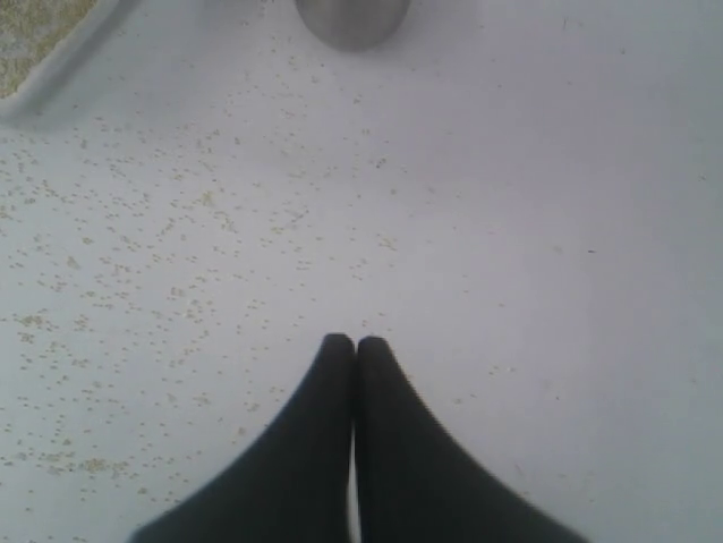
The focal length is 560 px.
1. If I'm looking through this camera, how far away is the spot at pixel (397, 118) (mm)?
387 millimetres
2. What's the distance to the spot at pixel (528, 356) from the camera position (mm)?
359 millimetres
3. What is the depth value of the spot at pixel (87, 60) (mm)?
387 millimetres
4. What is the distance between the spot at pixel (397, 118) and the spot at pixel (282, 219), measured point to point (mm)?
107 millimetres
